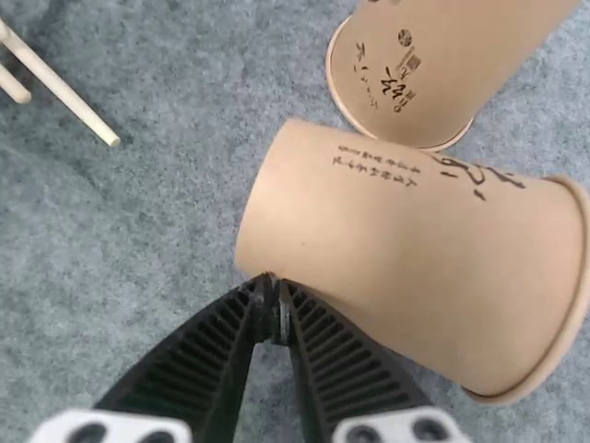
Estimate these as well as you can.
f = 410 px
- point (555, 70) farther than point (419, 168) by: 9.6 cm
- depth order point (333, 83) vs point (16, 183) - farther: point (333, 83)
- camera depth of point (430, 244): 11.1 cm
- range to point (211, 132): 16.5 cm
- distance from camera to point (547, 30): 12.0 cm
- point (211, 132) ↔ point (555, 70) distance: 17.8 cm
